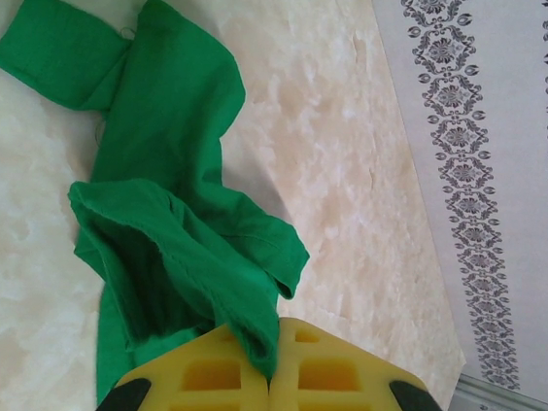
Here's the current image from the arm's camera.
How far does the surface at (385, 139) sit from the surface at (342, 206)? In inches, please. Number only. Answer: 5.0
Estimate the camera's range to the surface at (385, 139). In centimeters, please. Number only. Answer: 50.7
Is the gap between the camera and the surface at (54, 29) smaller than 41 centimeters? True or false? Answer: True.
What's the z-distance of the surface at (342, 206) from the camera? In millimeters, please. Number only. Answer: 445
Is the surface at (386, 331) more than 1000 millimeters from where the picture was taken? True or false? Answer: False.
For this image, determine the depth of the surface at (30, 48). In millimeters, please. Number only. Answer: 200
